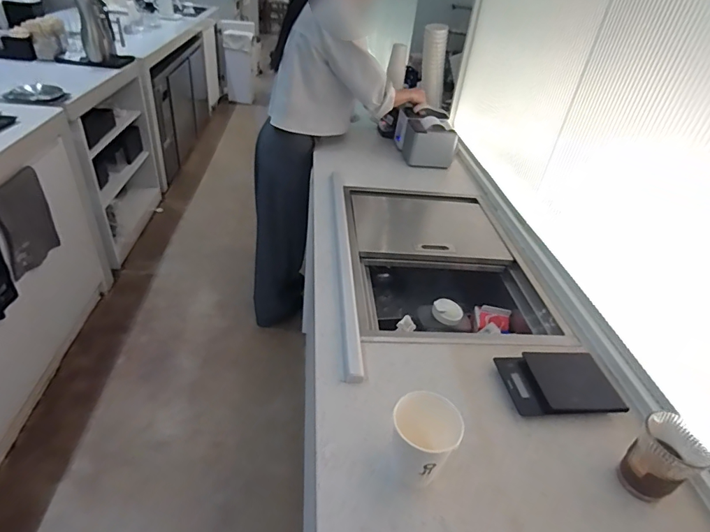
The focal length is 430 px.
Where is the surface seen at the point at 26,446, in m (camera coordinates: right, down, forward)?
(-1.033, 0.569, 1.353)

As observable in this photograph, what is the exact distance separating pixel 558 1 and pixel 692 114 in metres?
0.681

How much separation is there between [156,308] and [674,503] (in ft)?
6.247

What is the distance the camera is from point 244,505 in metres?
1.275

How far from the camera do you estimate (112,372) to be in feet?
5.363

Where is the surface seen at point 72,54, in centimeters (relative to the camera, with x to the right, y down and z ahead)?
(-133.6, -100.2, 203.1)

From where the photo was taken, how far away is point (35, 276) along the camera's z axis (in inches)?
56.15

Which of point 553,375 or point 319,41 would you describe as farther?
point 319,41

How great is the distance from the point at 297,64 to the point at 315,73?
0.060 meters

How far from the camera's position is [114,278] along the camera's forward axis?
2.034 meters

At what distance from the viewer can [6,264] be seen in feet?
4.185

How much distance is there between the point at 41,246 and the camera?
4.712 feet

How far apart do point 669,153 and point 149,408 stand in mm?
1684

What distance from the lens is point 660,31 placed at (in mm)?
791

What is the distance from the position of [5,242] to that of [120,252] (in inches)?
33.45

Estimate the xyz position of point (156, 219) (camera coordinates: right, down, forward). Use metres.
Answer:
(-1.162, -0.273, 2.521)

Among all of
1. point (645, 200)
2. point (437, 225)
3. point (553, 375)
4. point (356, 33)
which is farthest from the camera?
point (437, 225)

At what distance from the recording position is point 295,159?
150.2 centimetres

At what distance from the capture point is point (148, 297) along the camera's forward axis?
1.991 m

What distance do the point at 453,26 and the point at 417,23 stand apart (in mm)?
195

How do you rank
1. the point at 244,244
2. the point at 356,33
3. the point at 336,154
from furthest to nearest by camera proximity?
the point at 244,244, the point at 336,154, the point at 356,33

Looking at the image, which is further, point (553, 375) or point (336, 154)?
point (336, 154)

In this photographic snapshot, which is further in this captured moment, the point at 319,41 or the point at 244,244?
the point at 244,244
